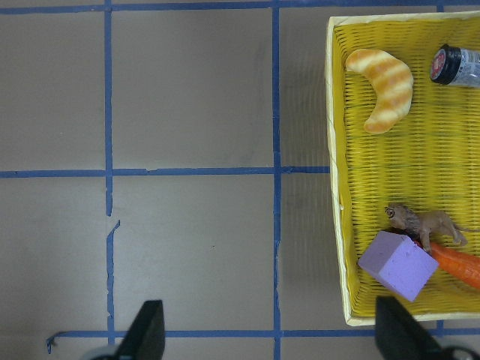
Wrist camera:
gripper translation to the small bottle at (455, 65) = right: 0.257m, up: 0.174m, forward: 0.301m
